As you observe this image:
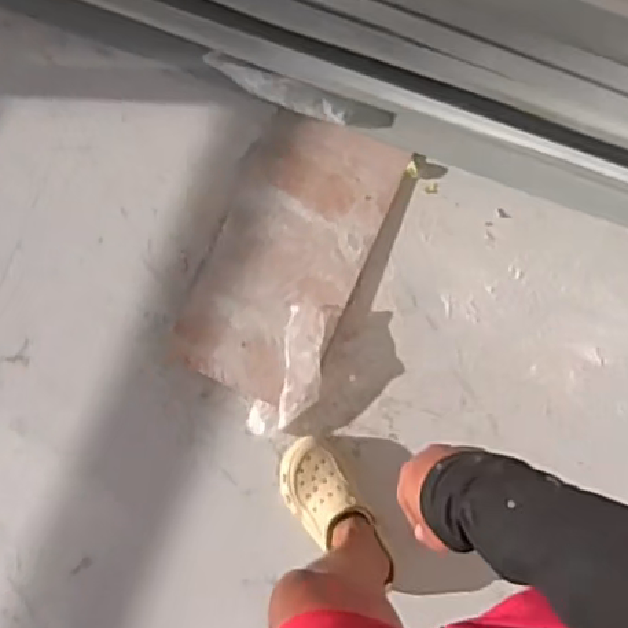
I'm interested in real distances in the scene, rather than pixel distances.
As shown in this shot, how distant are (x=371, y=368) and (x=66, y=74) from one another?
30.74 inches

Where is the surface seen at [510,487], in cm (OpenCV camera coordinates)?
(13.0, 11.3, 51.0)

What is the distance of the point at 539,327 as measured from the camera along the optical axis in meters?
1.390

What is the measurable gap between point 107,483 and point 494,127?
960mm

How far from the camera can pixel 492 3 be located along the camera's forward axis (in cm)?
137.2

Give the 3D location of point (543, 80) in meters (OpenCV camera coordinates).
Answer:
(0.428, -0.436, 1.395)

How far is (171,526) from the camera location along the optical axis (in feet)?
4.639

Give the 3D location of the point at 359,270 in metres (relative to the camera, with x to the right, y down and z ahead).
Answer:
(0.084, -0.082, 1.405)

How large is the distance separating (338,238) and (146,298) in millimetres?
364

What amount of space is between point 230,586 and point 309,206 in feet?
2.297

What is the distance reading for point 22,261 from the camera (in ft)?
4.816

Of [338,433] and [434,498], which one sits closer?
[434,498]

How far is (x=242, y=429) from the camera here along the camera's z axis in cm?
143.4

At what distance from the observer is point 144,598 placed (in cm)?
140.3

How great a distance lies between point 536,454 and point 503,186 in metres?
0.490

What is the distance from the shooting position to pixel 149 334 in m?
1.420

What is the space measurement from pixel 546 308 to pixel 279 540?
2.127ft

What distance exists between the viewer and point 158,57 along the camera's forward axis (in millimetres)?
1423

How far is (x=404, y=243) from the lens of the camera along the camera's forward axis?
4.631 feet

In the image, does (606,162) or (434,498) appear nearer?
(434,498)

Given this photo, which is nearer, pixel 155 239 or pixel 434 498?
pixel 434 498
